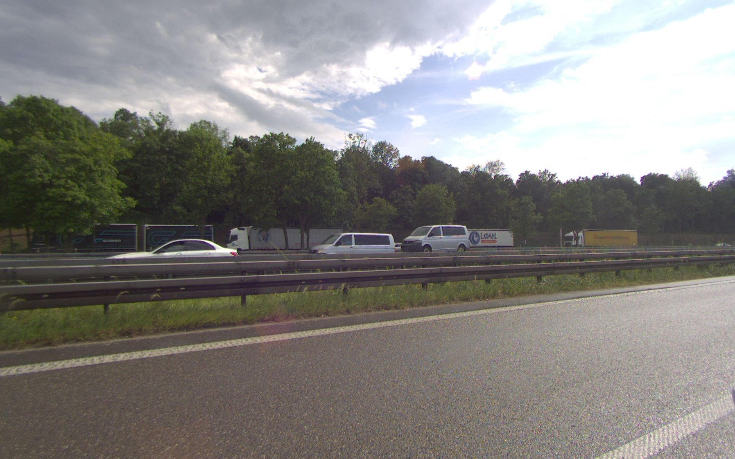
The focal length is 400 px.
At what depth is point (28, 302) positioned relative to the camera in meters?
5.16

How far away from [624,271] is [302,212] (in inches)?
1250

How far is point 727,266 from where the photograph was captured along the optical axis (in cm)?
1639

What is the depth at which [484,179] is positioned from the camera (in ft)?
258

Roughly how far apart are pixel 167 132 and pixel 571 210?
199 feet

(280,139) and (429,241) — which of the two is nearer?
(429,241)

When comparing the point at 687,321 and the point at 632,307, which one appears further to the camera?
the point at 632,307

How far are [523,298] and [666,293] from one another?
368cm

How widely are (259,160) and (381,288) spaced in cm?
3513

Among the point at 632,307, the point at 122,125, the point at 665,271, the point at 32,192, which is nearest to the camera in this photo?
the point at 632,307

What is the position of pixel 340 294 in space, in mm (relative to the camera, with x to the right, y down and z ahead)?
(-496, 1157, 7442)

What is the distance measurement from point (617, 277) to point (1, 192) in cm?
3640

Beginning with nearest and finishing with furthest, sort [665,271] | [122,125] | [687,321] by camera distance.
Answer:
1. [687,321]
2. [665,271]
3. [122,125]

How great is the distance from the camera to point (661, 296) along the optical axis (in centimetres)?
932

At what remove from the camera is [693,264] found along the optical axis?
15.7 m

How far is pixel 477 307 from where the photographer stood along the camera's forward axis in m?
8.92

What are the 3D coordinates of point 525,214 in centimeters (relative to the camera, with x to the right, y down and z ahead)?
(2239, -199, 5749)

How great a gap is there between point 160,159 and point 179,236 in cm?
1277

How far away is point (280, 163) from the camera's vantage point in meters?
38.0

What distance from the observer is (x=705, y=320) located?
22.1ft

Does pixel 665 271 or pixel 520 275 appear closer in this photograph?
pixel 520 275

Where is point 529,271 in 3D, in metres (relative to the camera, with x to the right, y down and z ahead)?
(4.15, 1.03, 10.39)

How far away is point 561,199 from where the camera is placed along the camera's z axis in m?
60.7
